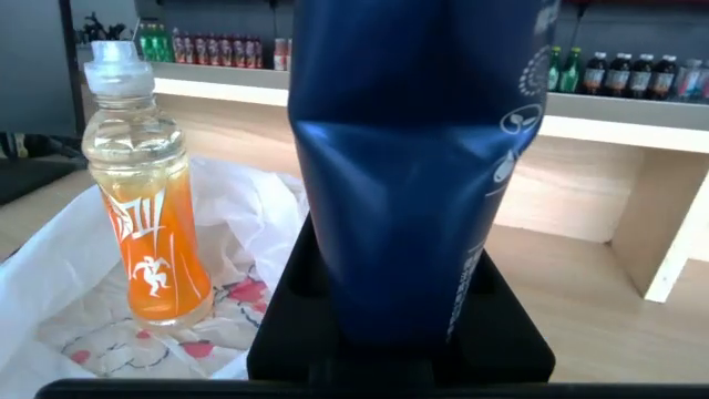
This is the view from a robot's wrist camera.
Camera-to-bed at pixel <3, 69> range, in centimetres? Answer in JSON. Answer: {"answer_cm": null}
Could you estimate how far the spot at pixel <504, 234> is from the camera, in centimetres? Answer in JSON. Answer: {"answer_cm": 49.9}
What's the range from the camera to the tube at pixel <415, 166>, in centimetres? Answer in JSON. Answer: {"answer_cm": 4.8}
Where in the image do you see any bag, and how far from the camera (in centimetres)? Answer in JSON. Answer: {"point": [67, 299], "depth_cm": 32.2}
